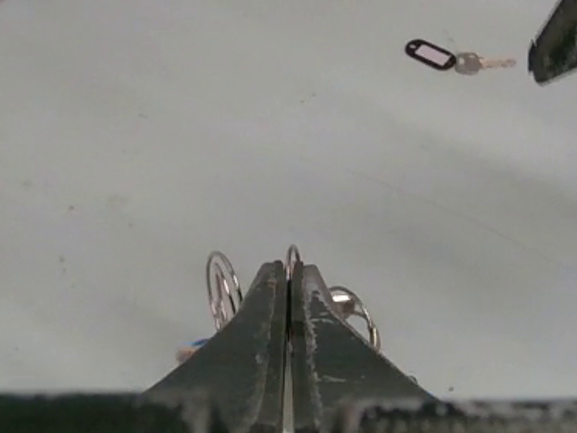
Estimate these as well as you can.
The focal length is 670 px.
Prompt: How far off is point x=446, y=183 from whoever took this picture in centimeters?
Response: 52.1

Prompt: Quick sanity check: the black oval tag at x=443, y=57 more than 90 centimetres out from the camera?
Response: No.

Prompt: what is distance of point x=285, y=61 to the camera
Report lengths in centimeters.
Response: 60.3

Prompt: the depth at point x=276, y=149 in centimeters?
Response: 55.2

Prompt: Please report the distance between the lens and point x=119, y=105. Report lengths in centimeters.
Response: 59.4

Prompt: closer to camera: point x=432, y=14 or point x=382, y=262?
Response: point x=382, y=262

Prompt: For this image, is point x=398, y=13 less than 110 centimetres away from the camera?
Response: Yes.

